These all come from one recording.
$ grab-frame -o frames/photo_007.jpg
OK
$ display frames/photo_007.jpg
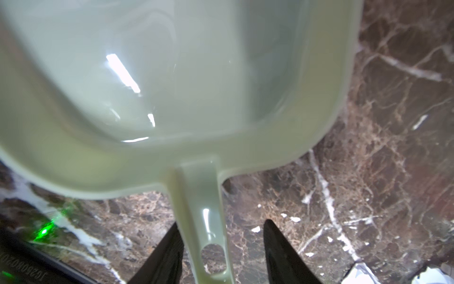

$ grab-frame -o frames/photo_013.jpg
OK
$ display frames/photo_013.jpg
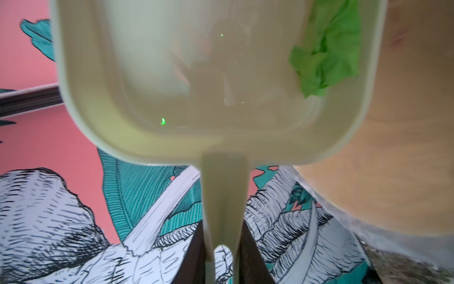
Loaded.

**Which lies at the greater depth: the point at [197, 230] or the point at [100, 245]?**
the point at [100, 245]

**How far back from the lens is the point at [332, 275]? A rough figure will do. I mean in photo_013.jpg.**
41cm

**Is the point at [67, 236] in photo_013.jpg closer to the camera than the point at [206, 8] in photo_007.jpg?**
no

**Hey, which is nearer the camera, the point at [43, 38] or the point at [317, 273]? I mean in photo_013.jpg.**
the point at [43, 38]

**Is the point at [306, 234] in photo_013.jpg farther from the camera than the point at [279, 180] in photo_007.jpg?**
yes

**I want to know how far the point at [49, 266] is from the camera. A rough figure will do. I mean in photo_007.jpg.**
11cm

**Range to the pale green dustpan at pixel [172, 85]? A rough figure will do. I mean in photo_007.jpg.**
7cm

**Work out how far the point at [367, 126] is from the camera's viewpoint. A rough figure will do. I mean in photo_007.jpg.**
9cm

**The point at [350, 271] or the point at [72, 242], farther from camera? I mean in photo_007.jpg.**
the point at [350, 271]

